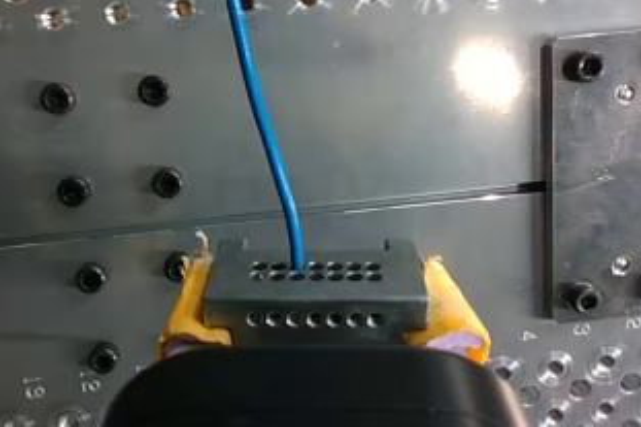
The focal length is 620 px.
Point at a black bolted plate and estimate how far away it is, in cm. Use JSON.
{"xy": [623, 170], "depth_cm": 21.3}
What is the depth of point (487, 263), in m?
0.222
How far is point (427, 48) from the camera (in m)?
0.204
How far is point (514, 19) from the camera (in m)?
0.204
